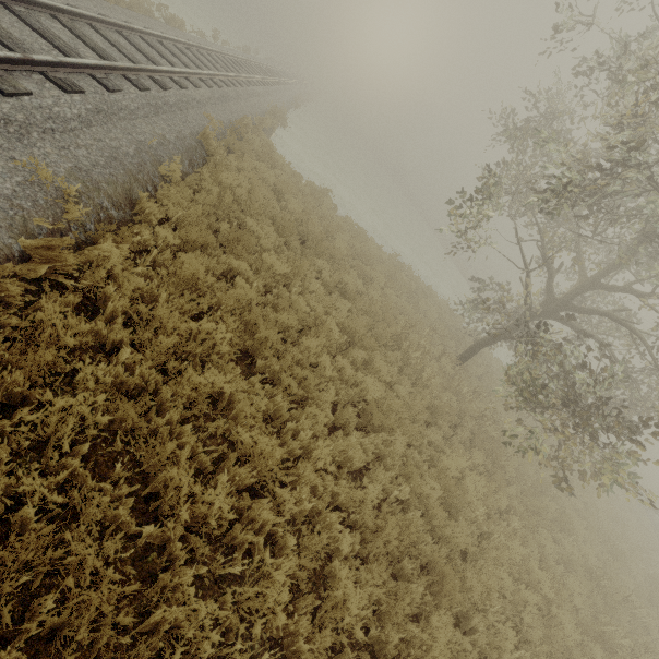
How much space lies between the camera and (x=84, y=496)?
3.22 metres

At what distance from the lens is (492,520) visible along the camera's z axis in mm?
7375

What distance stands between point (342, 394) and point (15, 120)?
644 cm

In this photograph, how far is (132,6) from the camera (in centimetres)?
1391

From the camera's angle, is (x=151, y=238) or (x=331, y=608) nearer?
(x=331, y=608)

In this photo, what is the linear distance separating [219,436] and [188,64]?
46.4 ft

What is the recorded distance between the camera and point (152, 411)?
395 cm

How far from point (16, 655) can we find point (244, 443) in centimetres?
247

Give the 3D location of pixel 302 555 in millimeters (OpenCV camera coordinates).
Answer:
(-292, 2492, 3795)

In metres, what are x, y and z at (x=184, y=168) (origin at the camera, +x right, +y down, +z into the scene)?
(-3.40, -3.78, 8.33)

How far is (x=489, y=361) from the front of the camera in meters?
17.9

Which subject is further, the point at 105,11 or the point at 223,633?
the point at 105,11

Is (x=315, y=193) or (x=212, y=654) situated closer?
(x=212, y=654)

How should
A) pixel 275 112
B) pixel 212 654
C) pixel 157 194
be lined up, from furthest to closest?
pixel 275 112 > pixel 157 194 > pixel 212 654

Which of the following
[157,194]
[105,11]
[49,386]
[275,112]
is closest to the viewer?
[49,386]

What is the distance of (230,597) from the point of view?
333cm

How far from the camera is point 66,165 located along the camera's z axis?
5144mm

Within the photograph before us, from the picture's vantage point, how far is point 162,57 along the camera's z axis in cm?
1139

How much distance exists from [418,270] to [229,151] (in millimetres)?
16042

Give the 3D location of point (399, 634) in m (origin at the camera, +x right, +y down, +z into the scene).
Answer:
(0.86, 3.70, 4.16)

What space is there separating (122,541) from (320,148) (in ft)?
112
